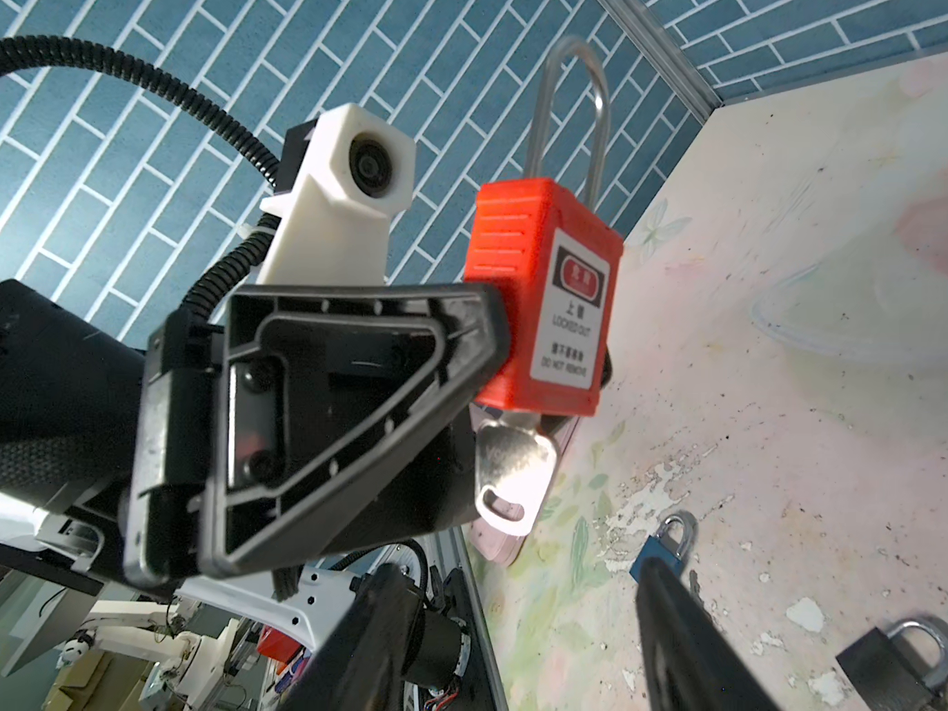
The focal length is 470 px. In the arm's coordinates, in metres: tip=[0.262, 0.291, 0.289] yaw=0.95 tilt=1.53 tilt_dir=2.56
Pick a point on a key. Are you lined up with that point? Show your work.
Key: at (510, 471)
Where the gripper would land if lowered straight down: below the picture
Gap right in the picture ~ -0.007 m
Gap up in the picture ~ 0.036 m
Picture right, in the arm's axes = (cos(yaw), sin(yaw)) = (cos(0.95), sin(0.95)) = (0.582, 0.813)
Picture up, in the arm's axes = (-sin(yaw), cos(yaw)) = (-0.813, 0.582)
Move = gap right * picture right + gap up * picture up = -0.007 * (0.582, 0.813) + 0.036 * (-0.813, 0.582) = (-0.033, 0.015) m
New position = tip + move = (0.262, 0.291) + (-0.033, 0.015) = (0.229, 0.306) m
Length of the move = sqrt((-0.033)**2 + 0.015**2) = 0.036 m
Lined up (within 0.02 m)? 0.036 >= 0.02, so no
